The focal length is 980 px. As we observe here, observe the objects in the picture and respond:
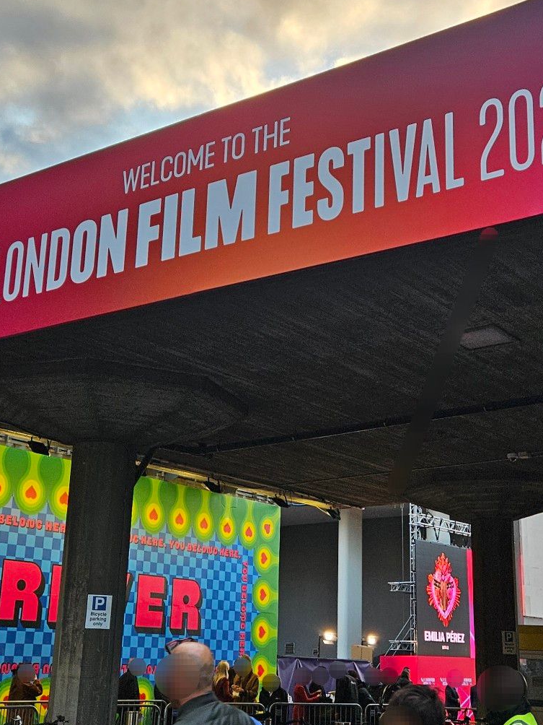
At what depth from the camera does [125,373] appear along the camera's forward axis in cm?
1110

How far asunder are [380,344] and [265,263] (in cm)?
251

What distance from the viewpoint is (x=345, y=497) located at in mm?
20021

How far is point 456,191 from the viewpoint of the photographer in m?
6.99

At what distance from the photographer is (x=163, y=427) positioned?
12.5m

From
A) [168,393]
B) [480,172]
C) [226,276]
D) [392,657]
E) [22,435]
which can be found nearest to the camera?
[480,172]

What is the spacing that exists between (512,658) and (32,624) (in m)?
8.23

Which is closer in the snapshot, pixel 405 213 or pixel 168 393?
pixel 405 213

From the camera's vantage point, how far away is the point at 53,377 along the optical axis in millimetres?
11056

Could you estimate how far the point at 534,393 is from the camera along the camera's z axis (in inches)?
464

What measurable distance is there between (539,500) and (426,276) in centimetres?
1004

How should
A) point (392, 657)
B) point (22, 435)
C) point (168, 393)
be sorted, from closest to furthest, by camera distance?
point (168, 393)
point (22, 435)
point (392, 657)

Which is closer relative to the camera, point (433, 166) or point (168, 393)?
point (433, 166)

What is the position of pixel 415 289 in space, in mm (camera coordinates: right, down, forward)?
(1266, -633, 8546)

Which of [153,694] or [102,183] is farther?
[153,694]

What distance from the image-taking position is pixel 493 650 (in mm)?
17430

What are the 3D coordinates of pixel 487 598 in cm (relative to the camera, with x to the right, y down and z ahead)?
(399, 437, 1783)

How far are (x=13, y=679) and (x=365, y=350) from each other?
7.96 meters

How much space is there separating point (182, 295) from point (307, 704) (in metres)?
9.16

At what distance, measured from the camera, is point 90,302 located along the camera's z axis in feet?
29.7

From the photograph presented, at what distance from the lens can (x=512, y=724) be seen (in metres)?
5.24

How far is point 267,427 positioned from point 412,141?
7254mm

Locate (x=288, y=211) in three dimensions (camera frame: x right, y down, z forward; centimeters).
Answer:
(14, -121, 790)
